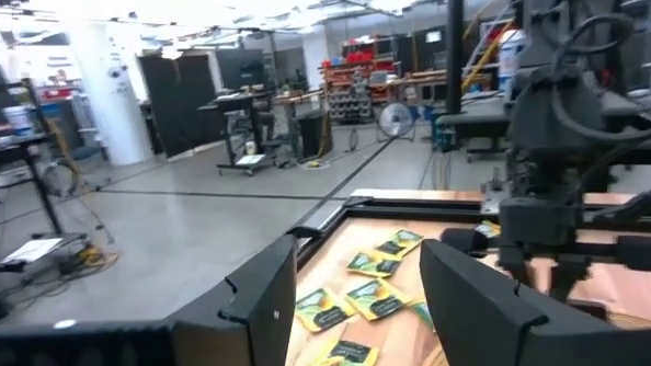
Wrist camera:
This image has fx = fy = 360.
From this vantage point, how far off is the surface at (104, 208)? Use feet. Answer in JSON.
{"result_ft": 13.3}
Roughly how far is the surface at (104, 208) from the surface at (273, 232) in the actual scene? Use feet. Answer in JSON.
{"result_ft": 8.0}
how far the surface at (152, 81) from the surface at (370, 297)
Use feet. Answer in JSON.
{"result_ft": 19.6}
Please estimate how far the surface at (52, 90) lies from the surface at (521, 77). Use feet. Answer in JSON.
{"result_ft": 21.9}
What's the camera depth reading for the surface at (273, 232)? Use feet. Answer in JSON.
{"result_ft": 9.4}
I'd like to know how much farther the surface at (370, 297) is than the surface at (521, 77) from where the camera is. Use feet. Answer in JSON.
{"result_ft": 0.5}
